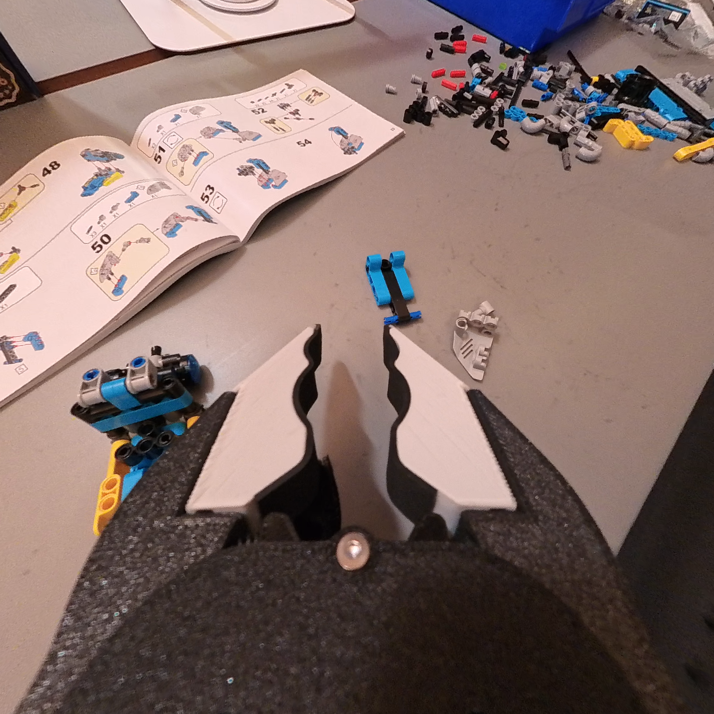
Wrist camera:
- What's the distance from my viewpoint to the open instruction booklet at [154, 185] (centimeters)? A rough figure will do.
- About 19 centimeters.
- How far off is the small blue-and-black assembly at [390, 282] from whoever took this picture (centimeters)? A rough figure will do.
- About 19 centimeters.
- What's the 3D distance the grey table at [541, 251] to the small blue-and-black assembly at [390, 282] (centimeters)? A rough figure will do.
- About 13 centimeters.
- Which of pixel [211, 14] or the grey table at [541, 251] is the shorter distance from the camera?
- The grey table at [541, 251].
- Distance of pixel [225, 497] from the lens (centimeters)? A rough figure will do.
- About 6 centimeters.
